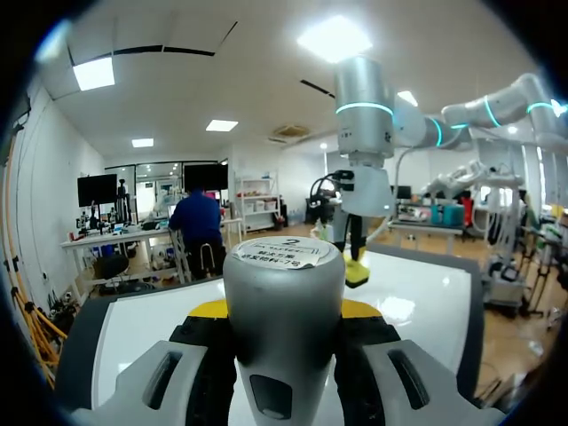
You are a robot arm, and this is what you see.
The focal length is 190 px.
- I need the depth offset of the surface at (290,132) relative to the surface at (303,108), please. Report lengths in feet. Digits only.
= 4.1
- Work out which of the surface at (211,154) and the surface at (248,122) is closer to the camera.
= surface at (248,122)
- Is the surface at (162,138) more remote from the camera than the surface at (234,82)?
= yes
- Please tell me the depth of the surface at (162,147) as seen from the camera. Report lengths in feet. Digits only.
= 13.7
